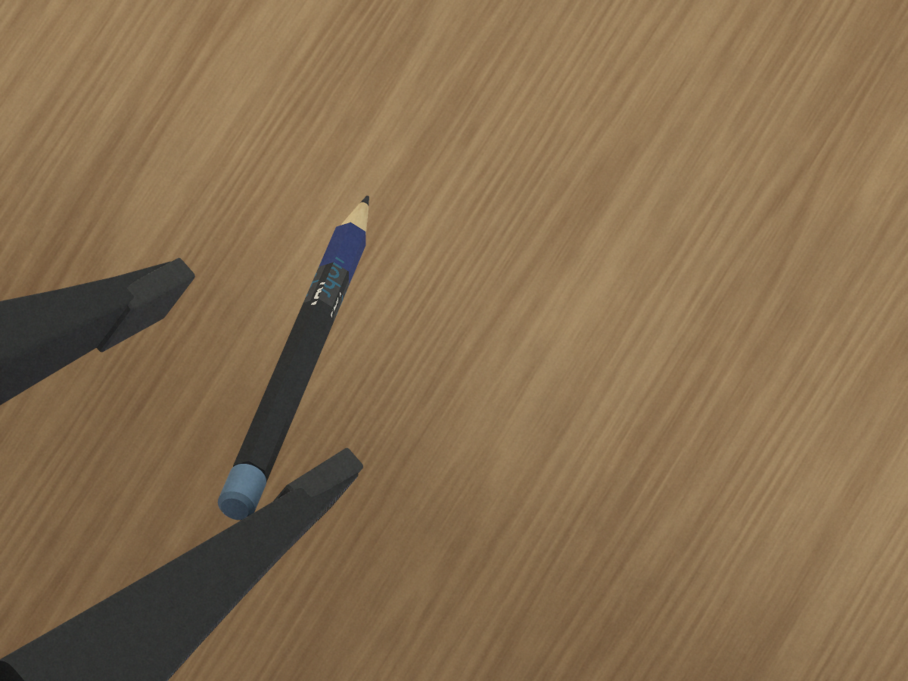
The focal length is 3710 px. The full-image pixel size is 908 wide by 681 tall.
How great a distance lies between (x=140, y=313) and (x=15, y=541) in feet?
3.756

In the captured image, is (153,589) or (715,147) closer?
(153,589)

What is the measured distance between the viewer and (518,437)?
1.901 meters

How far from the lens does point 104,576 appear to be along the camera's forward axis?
1.881 metres

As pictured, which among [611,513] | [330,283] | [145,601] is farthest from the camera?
[611,513]

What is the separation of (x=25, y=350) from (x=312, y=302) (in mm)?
84

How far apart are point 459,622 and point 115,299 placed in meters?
1.137

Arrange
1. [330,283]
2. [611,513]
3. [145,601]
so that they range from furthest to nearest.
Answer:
1. [611,513]
2. [330,283]
3. [145,601]

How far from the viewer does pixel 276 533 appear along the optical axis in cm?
73.1

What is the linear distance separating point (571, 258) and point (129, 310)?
46.65 inches

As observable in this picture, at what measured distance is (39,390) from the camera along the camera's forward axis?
6.262 ft

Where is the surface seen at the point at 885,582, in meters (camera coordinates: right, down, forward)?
(0.219, 0.123, 1.880)

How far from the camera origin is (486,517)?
188.9cm

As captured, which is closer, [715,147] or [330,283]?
[330,283]

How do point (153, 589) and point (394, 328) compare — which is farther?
point (394, 328)

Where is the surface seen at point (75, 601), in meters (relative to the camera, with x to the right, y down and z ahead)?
(-0.192, 0.132, 1.877)

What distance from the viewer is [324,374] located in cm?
191.1

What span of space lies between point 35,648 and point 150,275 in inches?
4.51

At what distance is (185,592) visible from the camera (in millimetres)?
704

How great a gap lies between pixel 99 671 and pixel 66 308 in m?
0.093

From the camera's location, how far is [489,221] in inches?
76.17

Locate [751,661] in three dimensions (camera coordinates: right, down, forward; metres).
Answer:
(0.150, 0.162, 1.868)

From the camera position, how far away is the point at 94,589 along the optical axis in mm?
1879
